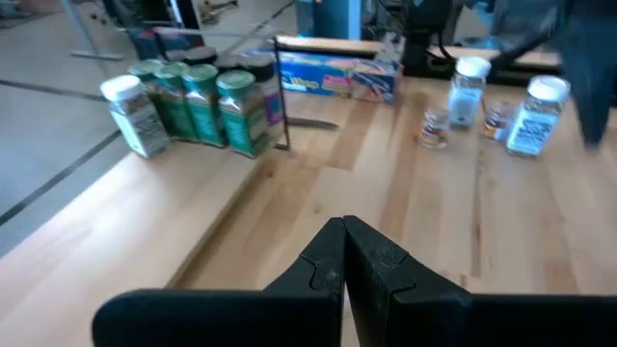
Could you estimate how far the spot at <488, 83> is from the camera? 24.5 in, roughly.
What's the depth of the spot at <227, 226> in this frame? Approximately 15.8 in.
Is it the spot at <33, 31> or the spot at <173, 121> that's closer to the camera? The spot at <173, 121> is nearer the lens.
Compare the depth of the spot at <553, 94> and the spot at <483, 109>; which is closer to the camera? Going with the spot at <553, 94>.
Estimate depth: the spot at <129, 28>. Estimated at 124.9 in.
